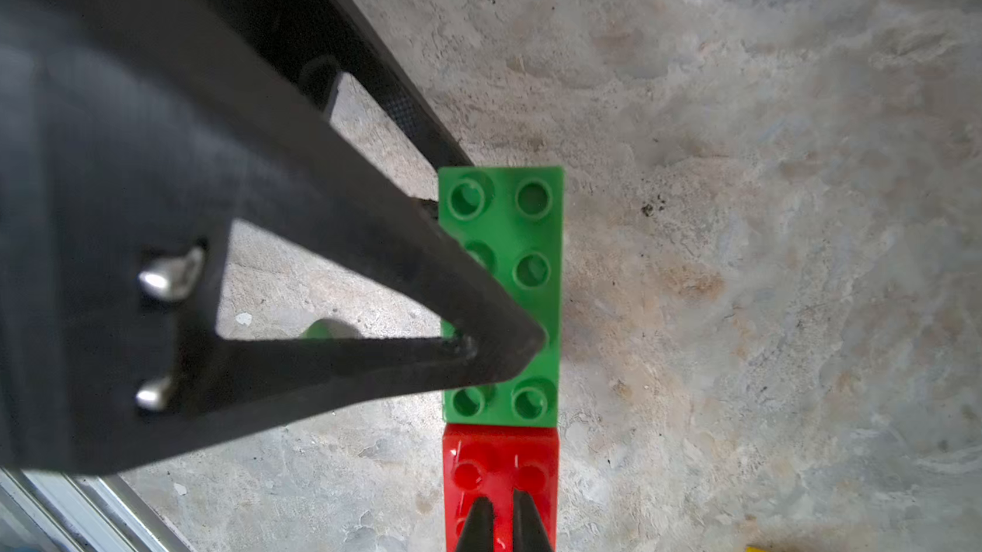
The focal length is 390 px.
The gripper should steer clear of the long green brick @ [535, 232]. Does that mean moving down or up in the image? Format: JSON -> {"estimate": "down"}
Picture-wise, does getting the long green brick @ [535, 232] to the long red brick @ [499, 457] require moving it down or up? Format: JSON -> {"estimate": "down"}
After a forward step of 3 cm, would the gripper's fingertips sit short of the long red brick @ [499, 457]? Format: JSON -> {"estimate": false}
